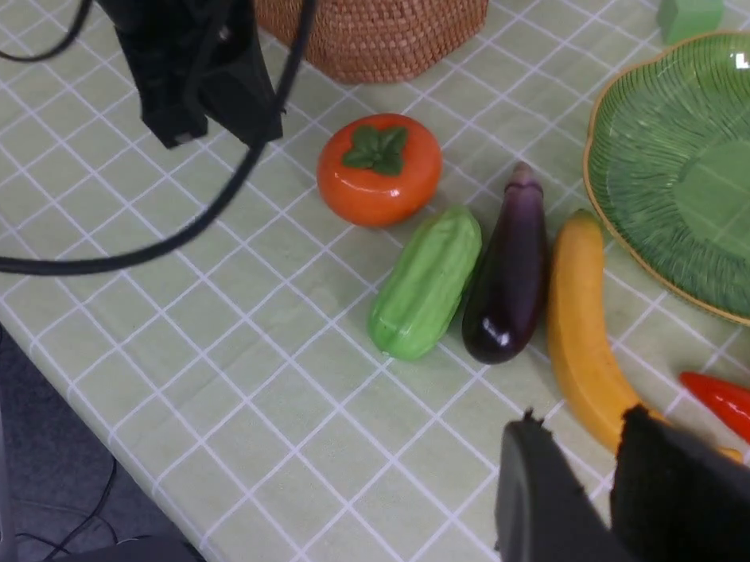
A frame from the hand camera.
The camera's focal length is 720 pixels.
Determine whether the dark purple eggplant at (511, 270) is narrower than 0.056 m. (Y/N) Y
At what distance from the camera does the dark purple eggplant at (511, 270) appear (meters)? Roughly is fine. 0.46 m
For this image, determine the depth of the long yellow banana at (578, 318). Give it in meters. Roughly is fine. 0.45 m
